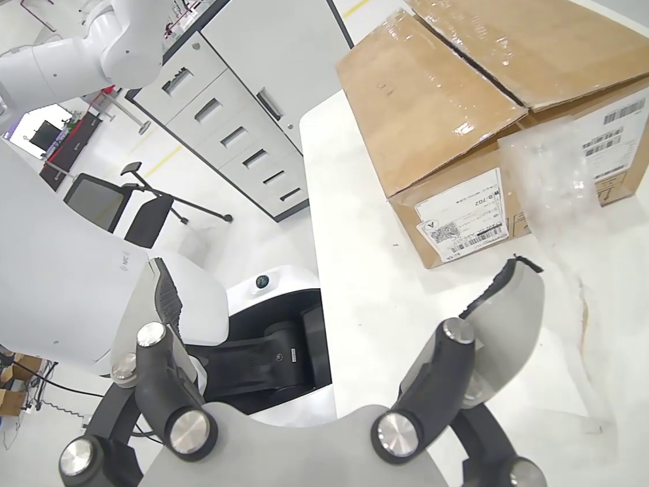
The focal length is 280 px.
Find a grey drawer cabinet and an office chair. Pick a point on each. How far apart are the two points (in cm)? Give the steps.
Grey drawer cabinet: at (242, 112), depth ~ 97.5 cm
Office chair: at (150, 220), depth ~ 135.2 cm
Gap in the image plane ~ 63.8 cm
Depth gap = 135.2 - 97.5 = 37.7 cm
Total distance = sqrt(gap in the image plane**2 + depth gap**2) = sqrt(63.8**2 + 37.7**2) = 74.1 cm
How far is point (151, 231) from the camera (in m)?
1.31
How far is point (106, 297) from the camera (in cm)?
39.7
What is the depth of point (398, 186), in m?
0.25
